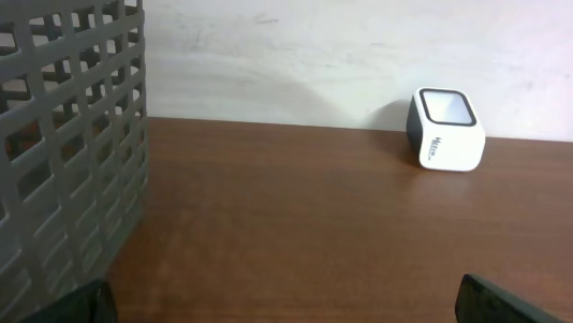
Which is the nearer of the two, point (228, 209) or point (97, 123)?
point (97, 123)

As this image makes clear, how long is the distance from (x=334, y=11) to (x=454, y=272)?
41.0 cm

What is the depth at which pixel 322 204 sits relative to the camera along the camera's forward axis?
42.2 centimetres

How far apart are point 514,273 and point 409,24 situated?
1.281 feet

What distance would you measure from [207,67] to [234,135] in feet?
0.411

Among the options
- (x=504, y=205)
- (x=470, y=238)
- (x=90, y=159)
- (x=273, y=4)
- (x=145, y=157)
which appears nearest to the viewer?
(x=90, y=159)

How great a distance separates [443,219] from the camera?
40.8 centimetres

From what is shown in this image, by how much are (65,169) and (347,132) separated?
47.5 centimetres

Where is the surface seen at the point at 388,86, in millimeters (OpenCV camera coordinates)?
(175, -128, 598)

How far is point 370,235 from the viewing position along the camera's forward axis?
14.80 inches

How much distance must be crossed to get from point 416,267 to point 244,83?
1.343 feet

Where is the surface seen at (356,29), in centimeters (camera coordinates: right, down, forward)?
(11.1, -20.9, 55.6)

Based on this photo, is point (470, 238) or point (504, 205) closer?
point (470, 238)

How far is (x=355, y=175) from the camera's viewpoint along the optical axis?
19.24 inches

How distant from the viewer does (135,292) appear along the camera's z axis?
0.967 ft

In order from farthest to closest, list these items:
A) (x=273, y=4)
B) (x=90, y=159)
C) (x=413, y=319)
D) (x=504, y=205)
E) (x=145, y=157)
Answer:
(x=273, y=4) → (x=504, y=205) → (x=145, y=157) → (x=413, y=319) → (x=90, y=159)

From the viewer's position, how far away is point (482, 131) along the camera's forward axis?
0.492 metres

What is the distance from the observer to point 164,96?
0.618 metres

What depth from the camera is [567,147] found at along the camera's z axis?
2.004 ft

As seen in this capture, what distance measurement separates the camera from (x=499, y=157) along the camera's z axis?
561 mm

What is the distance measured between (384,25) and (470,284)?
1.757 feet

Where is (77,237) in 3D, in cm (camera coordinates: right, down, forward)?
(-14.2, 5.2, 23.6)
